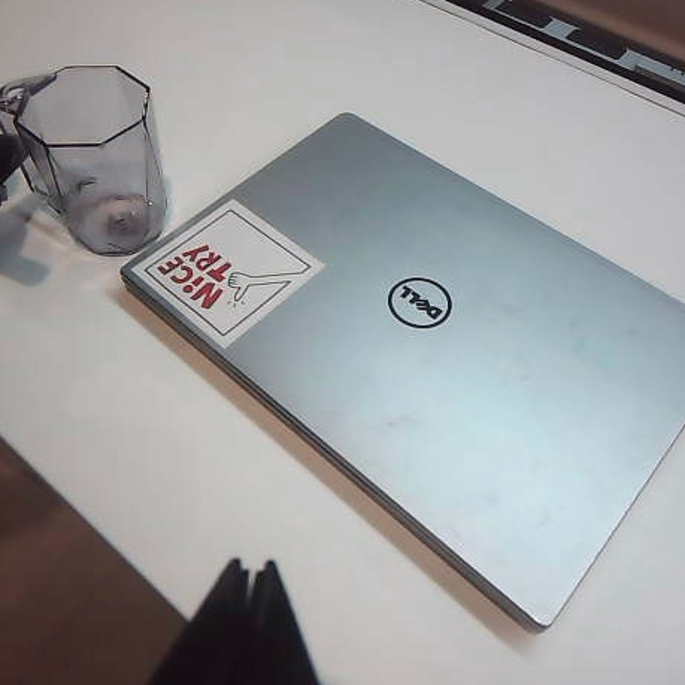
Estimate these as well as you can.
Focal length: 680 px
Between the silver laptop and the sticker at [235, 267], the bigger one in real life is the silver laptop.
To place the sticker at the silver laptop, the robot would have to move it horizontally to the right in the image.
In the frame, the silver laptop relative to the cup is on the right.
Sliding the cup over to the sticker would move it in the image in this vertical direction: down.
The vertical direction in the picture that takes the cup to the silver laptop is down.
